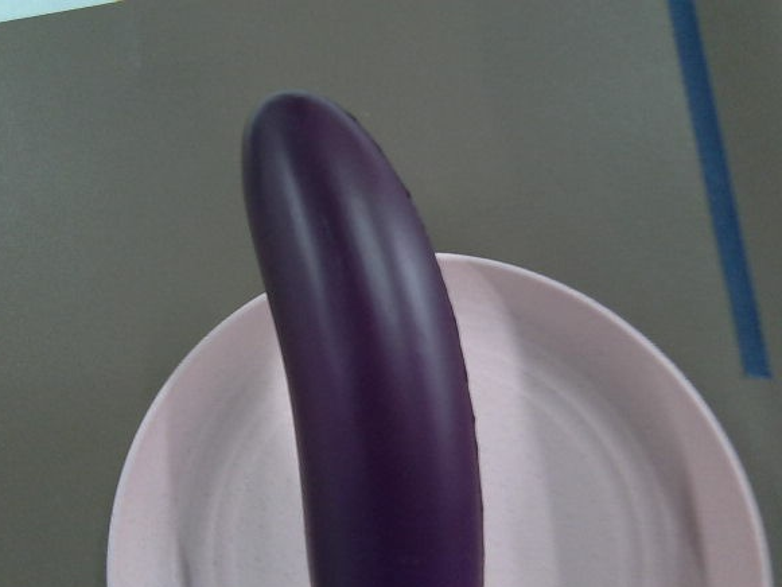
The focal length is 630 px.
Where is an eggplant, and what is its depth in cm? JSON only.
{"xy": [365, 322], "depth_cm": 10.8}
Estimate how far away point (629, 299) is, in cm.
25.2
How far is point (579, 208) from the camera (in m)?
0.256
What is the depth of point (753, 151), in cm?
25.2
